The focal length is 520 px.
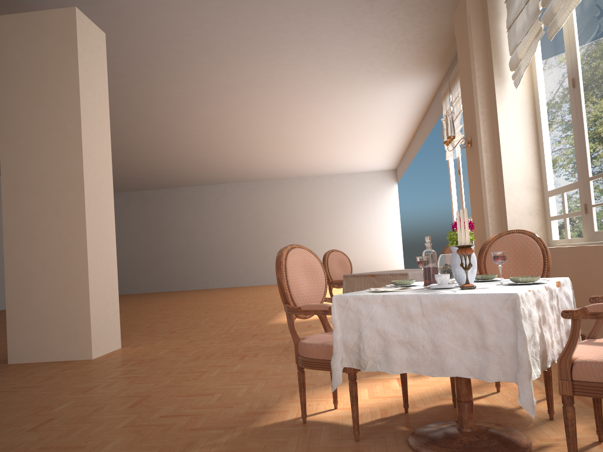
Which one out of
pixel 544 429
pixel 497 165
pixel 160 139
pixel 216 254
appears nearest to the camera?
pixel 544 429

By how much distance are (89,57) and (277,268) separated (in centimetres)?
413

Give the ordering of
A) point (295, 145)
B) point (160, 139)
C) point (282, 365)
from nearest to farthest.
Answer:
1. point (282, 365)
2. point (160, 139)
3. point (295, 145)

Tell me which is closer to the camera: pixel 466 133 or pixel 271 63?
pixel 466 133

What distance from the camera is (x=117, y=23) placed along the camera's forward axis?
6640mm

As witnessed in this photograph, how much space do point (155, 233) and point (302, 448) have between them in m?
18.9

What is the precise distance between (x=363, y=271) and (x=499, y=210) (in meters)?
14.5

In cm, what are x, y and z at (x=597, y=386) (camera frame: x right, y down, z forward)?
(99, 52, 175)

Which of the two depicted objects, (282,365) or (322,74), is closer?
(282,365)

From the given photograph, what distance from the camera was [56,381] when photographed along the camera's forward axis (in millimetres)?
4238

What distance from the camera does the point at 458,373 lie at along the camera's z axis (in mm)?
1883

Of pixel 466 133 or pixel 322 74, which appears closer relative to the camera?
pixel 466 133

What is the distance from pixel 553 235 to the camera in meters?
4.76

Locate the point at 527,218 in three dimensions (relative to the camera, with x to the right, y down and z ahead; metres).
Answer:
(2.13, -0.13, 4.92)

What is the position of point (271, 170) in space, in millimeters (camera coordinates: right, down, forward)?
(-1049, -2125, 18064)

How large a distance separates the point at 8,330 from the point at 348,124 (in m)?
9.01

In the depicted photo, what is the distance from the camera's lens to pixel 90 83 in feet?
18.4

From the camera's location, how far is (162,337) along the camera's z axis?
651 centimetres

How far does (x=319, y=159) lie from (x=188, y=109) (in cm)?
686

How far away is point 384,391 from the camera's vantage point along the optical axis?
3.20m

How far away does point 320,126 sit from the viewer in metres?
12.5

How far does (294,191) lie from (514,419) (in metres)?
17.6

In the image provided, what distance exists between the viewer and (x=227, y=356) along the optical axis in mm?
4806
